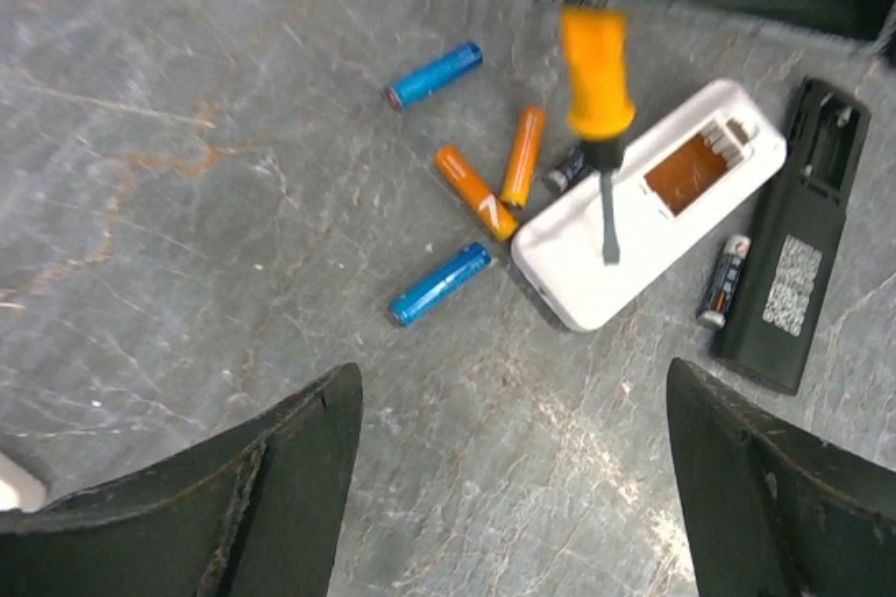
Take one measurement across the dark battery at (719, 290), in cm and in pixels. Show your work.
True span ≈ 4.3 cm
Edges: (708, 327), (738, 235)
Span in pixels = √((738 - 708)² + (327 - 235)²) = 97 px
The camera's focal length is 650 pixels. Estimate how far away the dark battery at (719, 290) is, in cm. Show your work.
Distance from the camera = focal length × true span / span in pixels = 650 × 4.3 / 97 = 28.8 cm
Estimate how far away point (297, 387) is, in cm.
22.9
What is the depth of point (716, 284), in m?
0.274
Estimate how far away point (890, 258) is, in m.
0.309
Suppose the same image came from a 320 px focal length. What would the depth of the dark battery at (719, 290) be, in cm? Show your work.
Distance from the camera = focal length × true span / span in pixels = 320 × 4.3 / 97 = 14.2 cm
